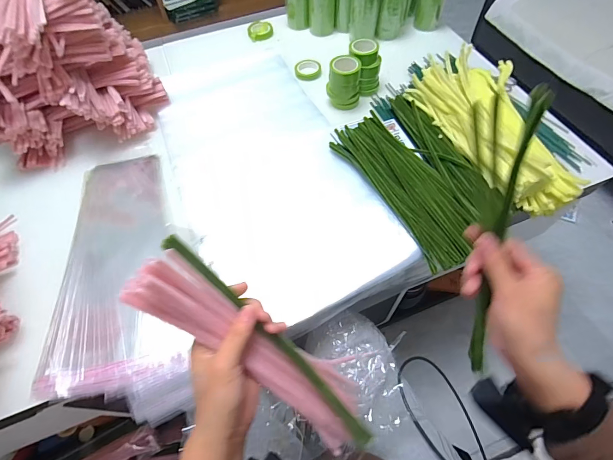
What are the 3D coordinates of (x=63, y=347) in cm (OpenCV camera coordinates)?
(-33.4, 16.1, 46.4)

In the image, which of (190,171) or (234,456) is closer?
(234,456)

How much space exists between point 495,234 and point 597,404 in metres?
0.16

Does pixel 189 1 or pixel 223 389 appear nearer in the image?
pixel 223 389

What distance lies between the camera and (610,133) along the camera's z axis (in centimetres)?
106.9

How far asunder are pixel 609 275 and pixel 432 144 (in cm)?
84.9

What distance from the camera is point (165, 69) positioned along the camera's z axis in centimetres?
82.2

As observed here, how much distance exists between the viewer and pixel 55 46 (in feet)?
1.82

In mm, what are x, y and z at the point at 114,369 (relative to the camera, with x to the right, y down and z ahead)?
(-254, 185, 446)

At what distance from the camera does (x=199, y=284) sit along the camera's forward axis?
281 millimetres

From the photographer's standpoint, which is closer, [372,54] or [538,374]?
[538,374]

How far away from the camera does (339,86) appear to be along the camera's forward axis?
66.8cm

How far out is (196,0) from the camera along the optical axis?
6.256 feet

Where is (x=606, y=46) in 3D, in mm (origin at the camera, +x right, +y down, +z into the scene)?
(984, -602, 1107)

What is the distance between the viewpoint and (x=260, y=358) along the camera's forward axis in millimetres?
319

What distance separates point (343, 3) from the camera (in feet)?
2.64

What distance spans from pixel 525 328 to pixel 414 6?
2.910ft

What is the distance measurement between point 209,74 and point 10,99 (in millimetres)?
389

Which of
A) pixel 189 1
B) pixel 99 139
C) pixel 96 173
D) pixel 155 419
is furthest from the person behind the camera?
pixel 189 1

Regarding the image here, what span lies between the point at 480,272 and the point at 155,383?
42.3cm

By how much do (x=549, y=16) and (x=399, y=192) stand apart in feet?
3.97

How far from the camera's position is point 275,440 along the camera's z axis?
509 millimetres

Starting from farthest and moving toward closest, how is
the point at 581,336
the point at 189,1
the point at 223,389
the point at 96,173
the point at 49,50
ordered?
the point at 189,1
the point at 581,336
the point at 96,173
the point at 49,50
the point at 223,389
